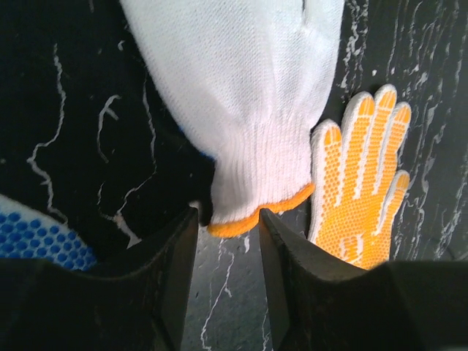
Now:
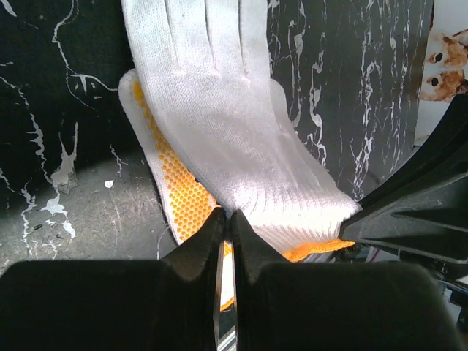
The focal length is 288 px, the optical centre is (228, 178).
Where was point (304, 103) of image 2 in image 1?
[420, 168]
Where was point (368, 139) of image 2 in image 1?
[457, 212]
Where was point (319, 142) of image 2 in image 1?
[421, 207]
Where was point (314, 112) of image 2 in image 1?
[425, 179]
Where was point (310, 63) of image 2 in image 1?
[433, 134]
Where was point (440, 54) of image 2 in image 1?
out of view
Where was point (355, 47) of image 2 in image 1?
out of view
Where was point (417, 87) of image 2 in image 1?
out of view
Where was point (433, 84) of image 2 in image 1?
out of view
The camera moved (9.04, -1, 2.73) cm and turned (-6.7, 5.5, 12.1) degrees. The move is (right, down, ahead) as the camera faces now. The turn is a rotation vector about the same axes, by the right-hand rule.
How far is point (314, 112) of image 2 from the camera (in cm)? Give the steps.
Match in image 1: (425, 179)
Lens distortion: small
With the camera's turn undone = (425, 179) rotated by (6.7, -5.5, -12.1) degrees = (382, 109)
Parallax in x = 382 - 314 = 68 px
Pixels from centre = 382 - 228 = 154 px
Depth = (focal length × move right - pixels from centre × move ahead) / parallax = (288 × 9.04 - 154 × 2.73) / 68 = (2603.52 - 420.42) / 68 = 2183.1 / 68 = 32.1 cm
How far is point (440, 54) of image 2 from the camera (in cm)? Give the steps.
Match in image 1: out of view, so can't triangulate
Depth by eye ≈ 57.8 cm
